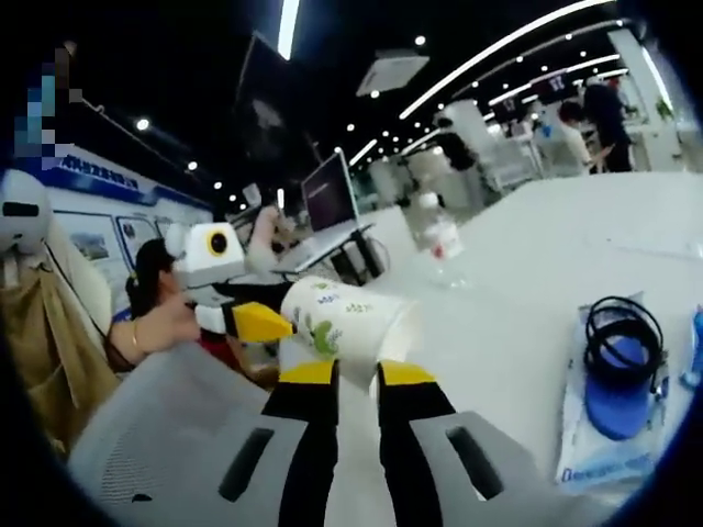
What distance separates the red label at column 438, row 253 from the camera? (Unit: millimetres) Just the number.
396
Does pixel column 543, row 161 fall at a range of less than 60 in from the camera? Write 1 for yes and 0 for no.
0
